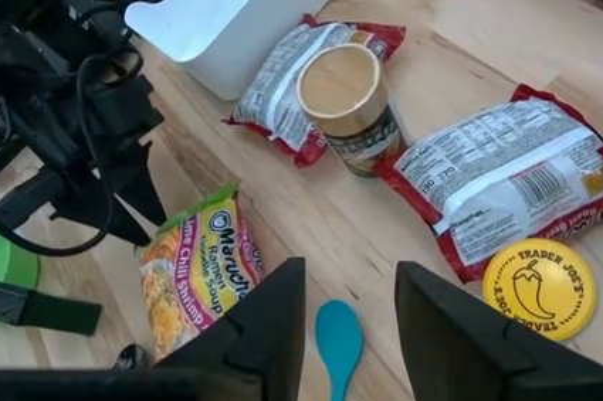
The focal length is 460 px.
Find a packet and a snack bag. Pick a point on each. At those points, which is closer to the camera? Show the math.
Packet: at (515, 176), depth ≈ 29.4 cm
Snack bag: at (200, 264), depth ≈ 37.1 cm
Comparison: 29.4 < 37.1
Closer: packet
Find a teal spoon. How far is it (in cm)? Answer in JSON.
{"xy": [339, 333], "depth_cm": 34.5}
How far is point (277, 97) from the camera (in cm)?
40.3
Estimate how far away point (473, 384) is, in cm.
6.6
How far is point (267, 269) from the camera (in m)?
0.399
